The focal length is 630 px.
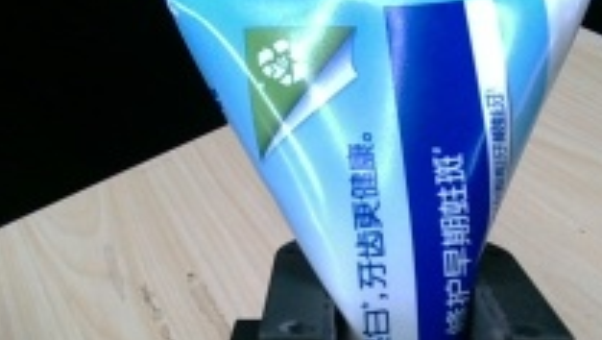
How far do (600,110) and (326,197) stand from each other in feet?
1.049

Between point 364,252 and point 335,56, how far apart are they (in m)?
0.026

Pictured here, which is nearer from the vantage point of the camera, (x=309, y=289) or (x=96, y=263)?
(x=309, y=289)

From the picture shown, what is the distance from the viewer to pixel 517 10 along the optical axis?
0.084m

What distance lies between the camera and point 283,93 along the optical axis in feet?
0.274

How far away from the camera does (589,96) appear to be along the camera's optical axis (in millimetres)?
367

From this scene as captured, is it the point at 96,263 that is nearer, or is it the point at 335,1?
the point at 335,1

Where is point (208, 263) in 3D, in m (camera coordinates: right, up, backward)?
(-0.047, -0.049, -0.324)

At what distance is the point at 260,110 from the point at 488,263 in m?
0.039

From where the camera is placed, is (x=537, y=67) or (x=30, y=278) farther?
(x=30, y=278)

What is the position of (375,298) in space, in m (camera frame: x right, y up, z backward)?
(0.010, -0.017, -0.082)

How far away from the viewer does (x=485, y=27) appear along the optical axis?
0.273 ft

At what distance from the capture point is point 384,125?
8.1cm

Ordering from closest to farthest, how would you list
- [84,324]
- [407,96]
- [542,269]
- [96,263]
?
[407,96]
[542,269]
[84,324]
[96,263]

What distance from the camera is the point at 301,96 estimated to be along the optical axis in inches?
3.28

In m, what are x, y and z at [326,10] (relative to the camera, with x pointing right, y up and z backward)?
(0.003, 0.020, -0.084)

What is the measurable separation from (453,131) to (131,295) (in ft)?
0.884

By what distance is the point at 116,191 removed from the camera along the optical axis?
1.291 ft

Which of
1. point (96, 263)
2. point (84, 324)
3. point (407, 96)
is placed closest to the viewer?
point (407, 96)

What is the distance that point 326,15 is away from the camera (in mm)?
84

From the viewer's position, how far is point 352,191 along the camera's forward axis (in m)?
0.082

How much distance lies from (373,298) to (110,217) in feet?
1.038

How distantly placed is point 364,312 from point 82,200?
0.344m
